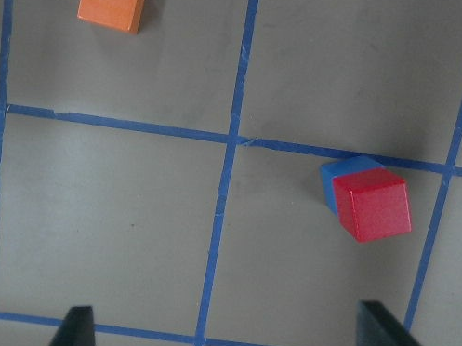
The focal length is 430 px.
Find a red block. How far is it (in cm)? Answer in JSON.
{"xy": [371, 198], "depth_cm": 37.3}
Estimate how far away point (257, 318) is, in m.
0.50
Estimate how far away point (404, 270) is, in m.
0.49
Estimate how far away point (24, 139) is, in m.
0.46
